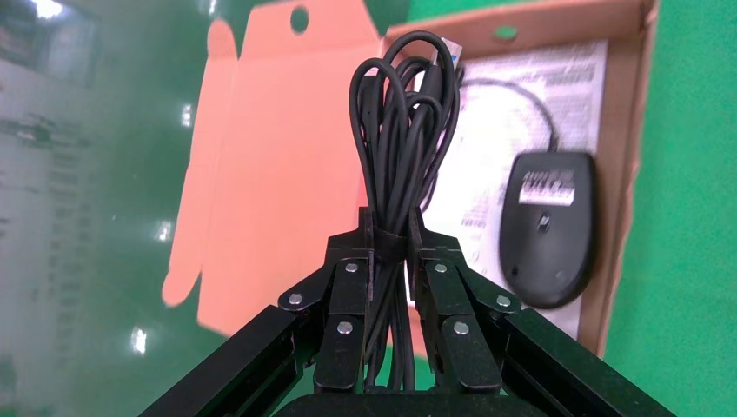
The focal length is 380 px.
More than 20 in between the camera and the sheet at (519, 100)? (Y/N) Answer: N.
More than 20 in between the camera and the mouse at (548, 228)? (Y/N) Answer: N.
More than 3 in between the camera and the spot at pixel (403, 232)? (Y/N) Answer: Y.
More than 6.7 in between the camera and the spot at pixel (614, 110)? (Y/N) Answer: Y.
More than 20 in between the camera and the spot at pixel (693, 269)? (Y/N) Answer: N.
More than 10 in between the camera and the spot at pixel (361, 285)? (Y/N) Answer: N.
